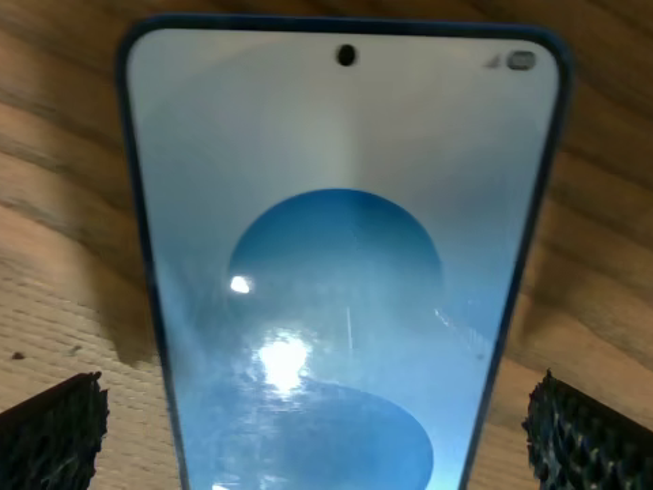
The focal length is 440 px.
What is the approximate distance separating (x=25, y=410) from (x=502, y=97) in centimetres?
9.9

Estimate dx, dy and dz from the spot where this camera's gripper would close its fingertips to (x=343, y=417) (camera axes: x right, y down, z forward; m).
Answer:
(0.006, 0.008, 0.012)

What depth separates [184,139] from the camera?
0.08 meters

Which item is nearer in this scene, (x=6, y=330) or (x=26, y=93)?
(x=26, y=93)

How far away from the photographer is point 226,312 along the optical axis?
3.70 inches

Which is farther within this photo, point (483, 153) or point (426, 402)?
point (426, 402)

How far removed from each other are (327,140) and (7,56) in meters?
0.06

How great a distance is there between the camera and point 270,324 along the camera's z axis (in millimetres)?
95

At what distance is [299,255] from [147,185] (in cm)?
3.2

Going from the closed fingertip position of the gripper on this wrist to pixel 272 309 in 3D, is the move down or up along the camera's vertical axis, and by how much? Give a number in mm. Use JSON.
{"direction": "up", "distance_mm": 20}

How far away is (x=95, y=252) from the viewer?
95 millimetres

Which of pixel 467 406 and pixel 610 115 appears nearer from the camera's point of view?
pixel 610 115

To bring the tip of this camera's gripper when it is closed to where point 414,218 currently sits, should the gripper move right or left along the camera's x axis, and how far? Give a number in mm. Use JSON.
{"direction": "right", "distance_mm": 20}

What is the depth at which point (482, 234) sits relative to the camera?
0.09 m

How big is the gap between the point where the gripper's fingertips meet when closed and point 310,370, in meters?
0.008

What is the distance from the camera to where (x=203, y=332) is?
96 mm

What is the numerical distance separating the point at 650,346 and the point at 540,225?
50 millimetres

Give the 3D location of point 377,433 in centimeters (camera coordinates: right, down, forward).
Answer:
(1.3, 4.7, 11.0)

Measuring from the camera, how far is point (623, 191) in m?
0.09

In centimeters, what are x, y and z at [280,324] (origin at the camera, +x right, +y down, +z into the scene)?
(-1.0, 1.7, 9.6)

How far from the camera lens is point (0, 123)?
8.4 centimetres

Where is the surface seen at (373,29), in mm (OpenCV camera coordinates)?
(8, -37, 75)

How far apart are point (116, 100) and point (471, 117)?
66mm

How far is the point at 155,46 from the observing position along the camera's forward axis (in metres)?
0.07

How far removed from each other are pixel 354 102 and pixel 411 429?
80 mm
